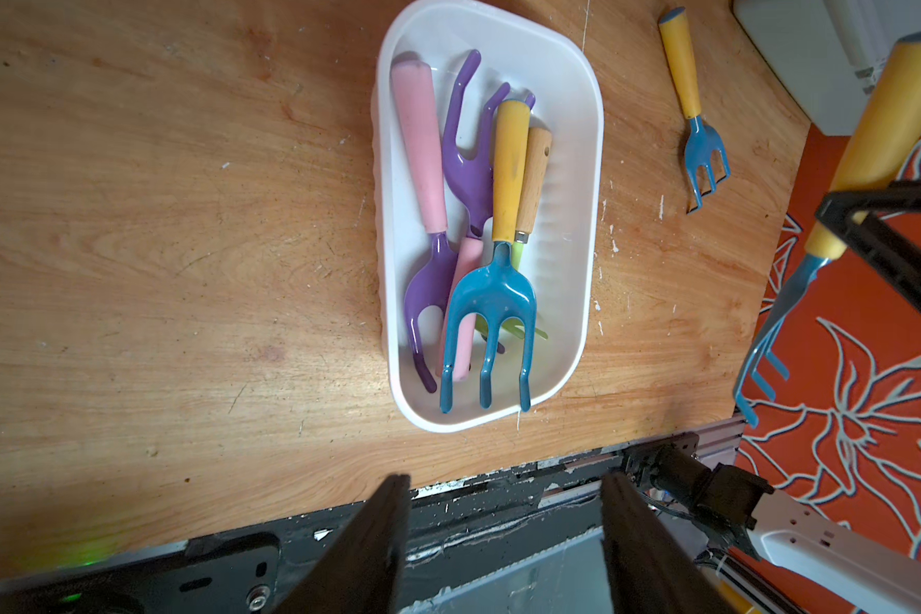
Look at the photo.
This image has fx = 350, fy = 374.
[INFO] TCP centering move for the wooden handle at (538, 139): right: 3.1 cm, then up: 6.5 cm
[INFO] the white storage box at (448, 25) offset from gripper (L/R): left: 2.9 cm
[INFO] the white storage box along-axis offset from the fingertips: 18.2 cm
[INFO] the white storage box vertical misalignment, end effector frame: up: 12.6 cm
[INFO] fingertips to the wooden handle at (538, 139) along approach axis: 23.8 cm
